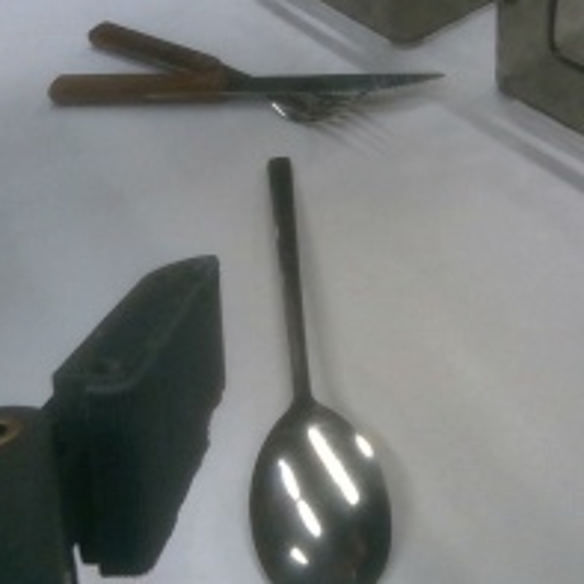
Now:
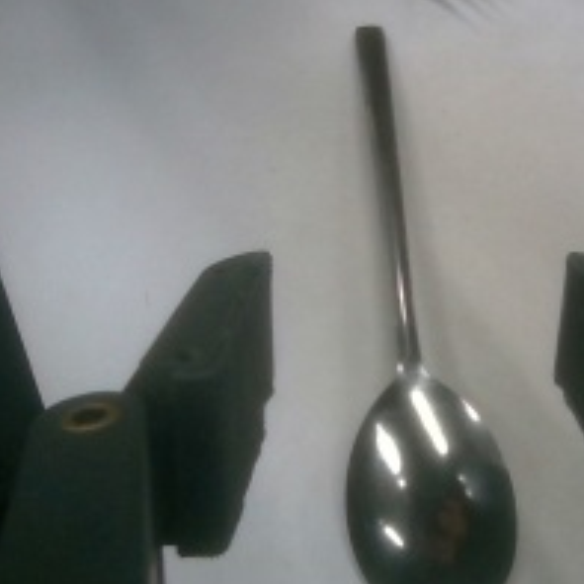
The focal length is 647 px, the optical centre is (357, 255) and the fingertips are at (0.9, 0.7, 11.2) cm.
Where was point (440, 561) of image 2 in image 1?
[344, 578]
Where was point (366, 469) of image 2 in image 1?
[267, 497]
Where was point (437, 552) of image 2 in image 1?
[341, 570]
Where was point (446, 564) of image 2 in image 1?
[349, 581]
